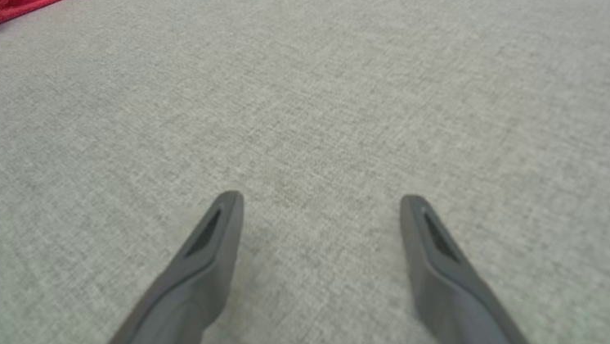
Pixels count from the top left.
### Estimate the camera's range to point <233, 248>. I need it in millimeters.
Approximately 93 mm

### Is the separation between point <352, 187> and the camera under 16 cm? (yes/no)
Yes

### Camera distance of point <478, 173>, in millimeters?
Approximately 113 mm

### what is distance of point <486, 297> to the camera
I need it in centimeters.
Approximately 7.1 cm

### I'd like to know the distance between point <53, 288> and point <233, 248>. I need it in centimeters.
Approximately 5.7 cm

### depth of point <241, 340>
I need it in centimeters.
Approximately 9.0 cm

